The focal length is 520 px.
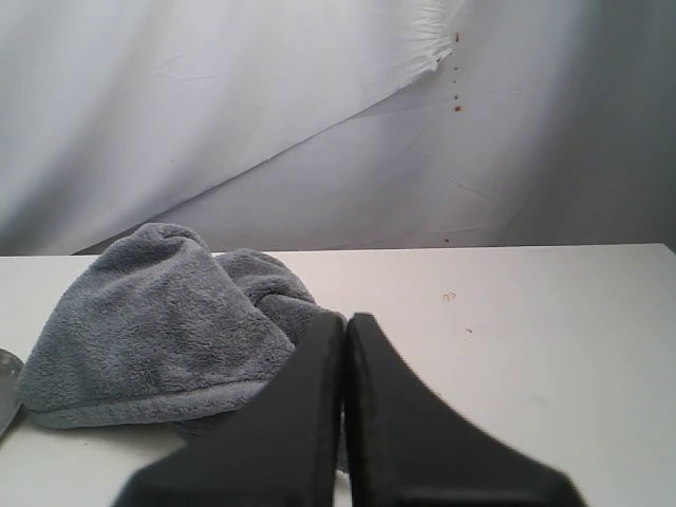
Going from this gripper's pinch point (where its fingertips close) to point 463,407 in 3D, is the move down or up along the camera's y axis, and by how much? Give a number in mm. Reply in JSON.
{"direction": "down", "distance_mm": 105}

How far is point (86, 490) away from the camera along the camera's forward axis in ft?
1.202

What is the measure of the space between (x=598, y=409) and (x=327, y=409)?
402 mm

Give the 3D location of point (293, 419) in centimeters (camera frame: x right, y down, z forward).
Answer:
(-0.6, 2.6, 7.2)

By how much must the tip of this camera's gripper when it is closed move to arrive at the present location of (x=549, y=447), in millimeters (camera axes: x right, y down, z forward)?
(150, 119, 254)

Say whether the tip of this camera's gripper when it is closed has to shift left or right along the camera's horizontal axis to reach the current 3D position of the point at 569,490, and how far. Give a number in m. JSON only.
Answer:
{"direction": "right", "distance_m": 0.022}

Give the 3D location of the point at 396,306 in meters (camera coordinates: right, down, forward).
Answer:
(0.064, 0.080, 0.567)

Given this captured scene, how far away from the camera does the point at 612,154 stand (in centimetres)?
88.3

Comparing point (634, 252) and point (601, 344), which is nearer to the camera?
point (601, 344)

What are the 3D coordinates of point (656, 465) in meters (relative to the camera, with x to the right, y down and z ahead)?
(0.215, 0.156, 0.353)

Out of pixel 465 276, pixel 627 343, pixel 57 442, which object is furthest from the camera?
pixel 465 276

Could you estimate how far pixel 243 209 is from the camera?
954mm

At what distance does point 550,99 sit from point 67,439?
805mm

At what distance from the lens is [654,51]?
806mm

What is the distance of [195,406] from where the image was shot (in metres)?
0.373

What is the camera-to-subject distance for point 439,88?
854 mm

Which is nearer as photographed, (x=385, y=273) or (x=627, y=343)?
(x=627, y=343)

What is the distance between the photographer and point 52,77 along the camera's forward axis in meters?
0.846

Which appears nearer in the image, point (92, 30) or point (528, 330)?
point (528, 330)

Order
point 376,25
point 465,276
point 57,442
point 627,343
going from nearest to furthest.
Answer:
point 57,442
point 627,343
point 465,276
point 376,25

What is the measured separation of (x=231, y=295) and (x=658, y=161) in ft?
2.608

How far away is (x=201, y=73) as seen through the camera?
0.845 meters

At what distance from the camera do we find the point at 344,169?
917 mm

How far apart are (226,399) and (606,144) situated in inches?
30.72

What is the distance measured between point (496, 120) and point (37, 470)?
0.777 metres

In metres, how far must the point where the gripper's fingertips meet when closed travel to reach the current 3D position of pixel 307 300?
0.365

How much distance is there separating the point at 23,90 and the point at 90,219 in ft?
0.786
